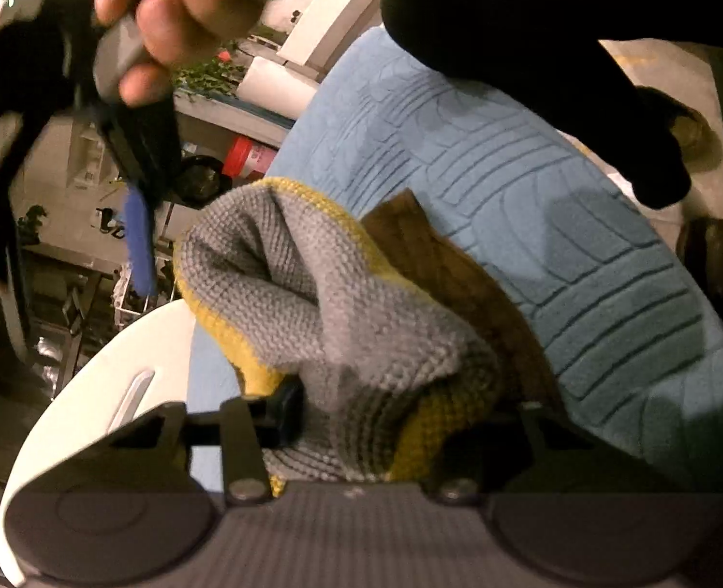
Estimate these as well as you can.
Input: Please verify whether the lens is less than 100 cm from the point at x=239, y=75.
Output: no
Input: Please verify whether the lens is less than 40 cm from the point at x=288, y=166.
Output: no
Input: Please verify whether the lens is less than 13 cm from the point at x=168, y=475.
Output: yes
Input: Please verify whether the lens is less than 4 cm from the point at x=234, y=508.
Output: no
